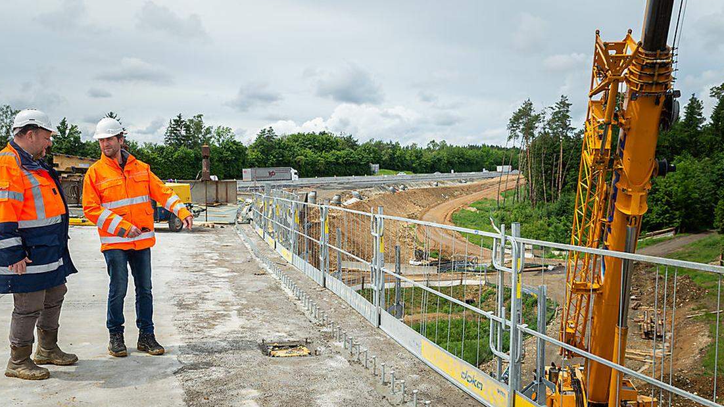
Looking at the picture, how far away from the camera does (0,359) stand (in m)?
5.21

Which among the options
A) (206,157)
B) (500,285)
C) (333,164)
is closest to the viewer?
(500,285)

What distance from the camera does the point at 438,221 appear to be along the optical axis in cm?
4714

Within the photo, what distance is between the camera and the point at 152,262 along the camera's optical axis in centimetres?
1233

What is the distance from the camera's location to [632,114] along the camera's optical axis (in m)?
6.52

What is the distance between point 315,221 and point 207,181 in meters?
15.5

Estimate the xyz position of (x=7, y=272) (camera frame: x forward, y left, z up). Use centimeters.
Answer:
(450, 276, -54)

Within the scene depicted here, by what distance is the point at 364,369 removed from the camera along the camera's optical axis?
535 centimetres

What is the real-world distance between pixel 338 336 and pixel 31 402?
3.04 metres

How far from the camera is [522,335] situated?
4.40 meters

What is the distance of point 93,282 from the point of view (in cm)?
960

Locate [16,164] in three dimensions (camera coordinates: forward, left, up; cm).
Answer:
(459, 275, 31)

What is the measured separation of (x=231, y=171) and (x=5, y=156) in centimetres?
6599

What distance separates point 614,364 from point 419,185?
63.9 meters

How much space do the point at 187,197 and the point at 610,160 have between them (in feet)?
60.9

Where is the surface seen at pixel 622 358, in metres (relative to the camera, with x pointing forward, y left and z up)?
(4.52, -2.06, -1.22)

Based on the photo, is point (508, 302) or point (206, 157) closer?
point (508, 302)

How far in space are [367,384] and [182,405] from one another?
1523 millimetres

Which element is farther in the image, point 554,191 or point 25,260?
point 554,191

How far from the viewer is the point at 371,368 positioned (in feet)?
17.6

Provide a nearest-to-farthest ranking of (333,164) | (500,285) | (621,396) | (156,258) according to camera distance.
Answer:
(500,285)
(621,396)
(156,258)
(333,164)

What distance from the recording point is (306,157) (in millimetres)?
77737

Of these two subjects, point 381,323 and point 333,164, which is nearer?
point 381,323
